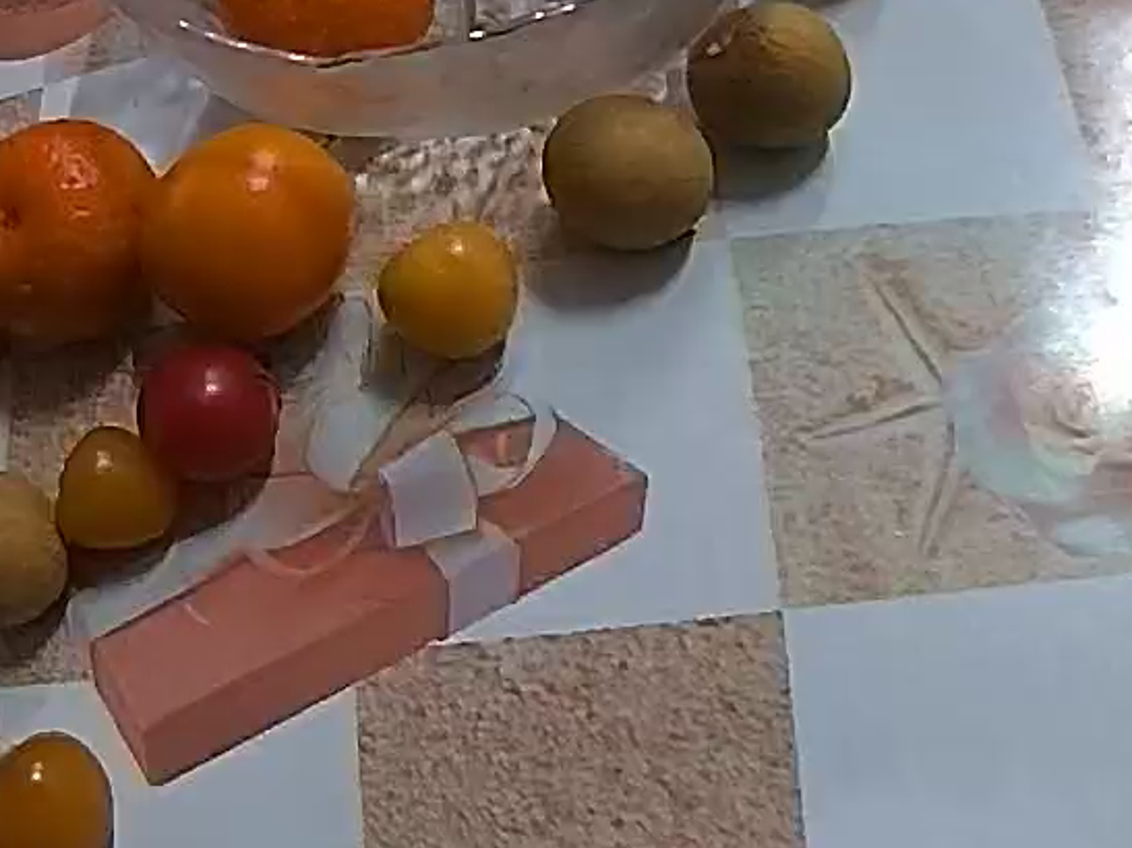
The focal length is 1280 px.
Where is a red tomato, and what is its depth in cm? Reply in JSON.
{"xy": [199, 400], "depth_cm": 19.4}
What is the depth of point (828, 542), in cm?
18.9
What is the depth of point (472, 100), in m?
0.19
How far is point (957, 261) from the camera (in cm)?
19.5
